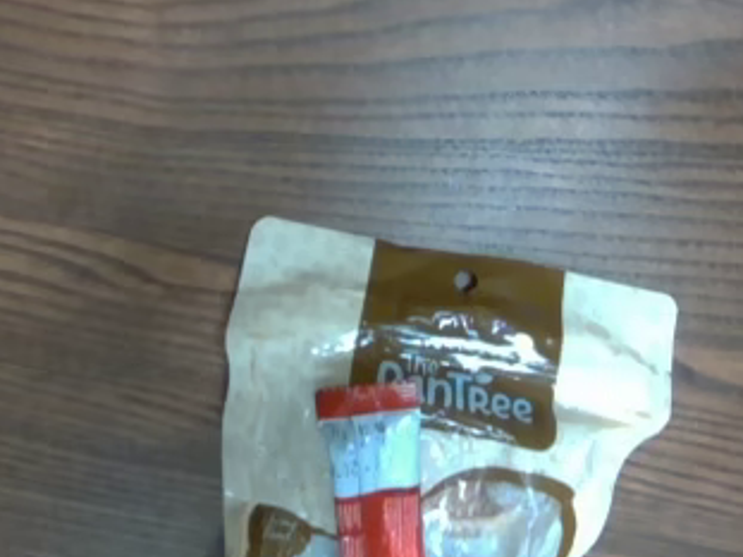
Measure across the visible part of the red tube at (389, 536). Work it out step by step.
True span ≈ 2.7 cm
Edge pixels: (340, 538), (421, 535)
Span in pixels = √((421 - 340)² + (538 - 535)²) = 81 px
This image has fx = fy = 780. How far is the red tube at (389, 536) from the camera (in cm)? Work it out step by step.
Distance from the camera = focal length × true span / span in pixels = 780 × 2.7 / 81 = 26.0 cm
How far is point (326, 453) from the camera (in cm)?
26.5
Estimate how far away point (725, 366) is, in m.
0.282
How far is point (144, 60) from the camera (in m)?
0.271
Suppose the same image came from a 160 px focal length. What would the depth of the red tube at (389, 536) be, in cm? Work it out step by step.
Distance from the camera = focal length × true span / span in pixels = 160 × 2.7 / 81 = 5.3 cm
